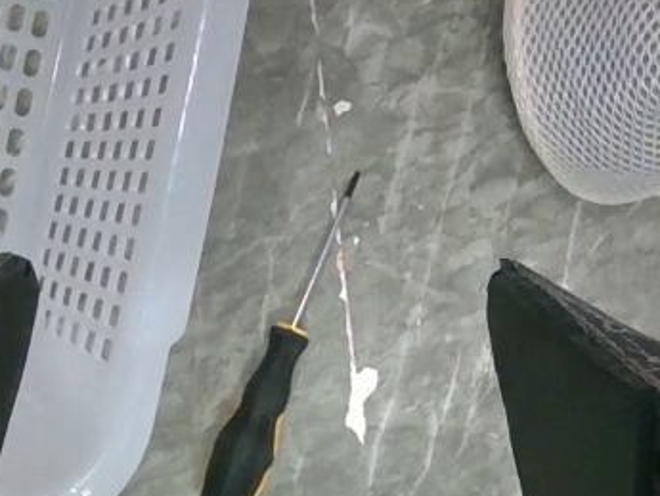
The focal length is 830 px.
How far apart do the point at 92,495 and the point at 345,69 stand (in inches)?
8.52

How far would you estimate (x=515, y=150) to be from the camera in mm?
411

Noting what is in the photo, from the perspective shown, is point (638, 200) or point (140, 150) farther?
point (638, 200)

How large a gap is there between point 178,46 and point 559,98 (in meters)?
0.20

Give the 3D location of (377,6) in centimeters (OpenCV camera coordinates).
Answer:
(2.2, -11.2, 37.7)

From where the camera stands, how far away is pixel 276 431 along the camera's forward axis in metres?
0.35

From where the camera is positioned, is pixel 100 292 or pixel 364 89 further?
pixel 364 89

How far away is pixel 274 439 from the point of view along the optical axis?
0.35 m

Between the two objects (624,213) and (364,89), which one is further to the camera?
(624,213)

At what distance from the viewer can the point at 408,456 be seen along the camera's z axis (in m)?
0.40

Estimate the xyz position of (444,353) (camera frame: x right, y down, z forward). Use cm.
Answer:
(5.4, 4.9, 40.1)

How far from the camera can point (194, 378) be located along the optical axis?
0.35 meters

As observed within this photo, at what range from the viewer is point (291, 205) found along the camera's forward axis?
0.37m

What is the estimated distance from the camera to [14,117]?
1.017 ft

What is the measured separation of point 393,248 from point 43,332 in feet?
0.54

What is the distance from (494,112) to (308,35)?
10.3 centimetres

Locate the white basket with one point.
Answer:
(154, 0)

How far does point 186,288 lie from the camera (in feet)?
0.79
